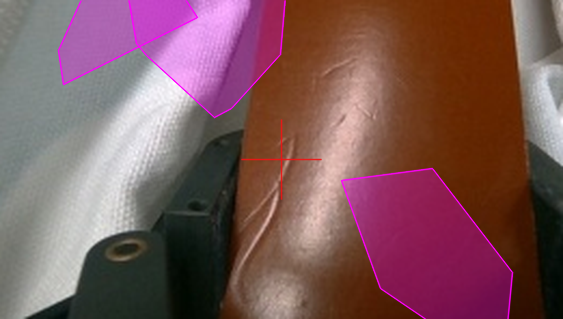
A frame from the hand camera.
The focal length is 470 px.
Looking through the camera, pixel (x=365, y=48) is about 8 cm away.
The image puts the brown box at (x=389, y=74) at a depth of 8 cm.
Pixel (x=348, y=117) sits 8 cm from the camera.
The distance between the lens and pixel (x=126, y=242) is 7 cm.
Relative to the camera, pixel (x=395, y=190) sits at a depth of 8 cm.
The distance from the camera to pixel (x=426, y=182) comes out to 7 cm.
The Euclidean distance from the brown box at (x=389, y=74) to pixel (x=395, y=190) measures 2 cm.
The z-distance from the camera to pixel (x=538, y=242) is 7 cm.
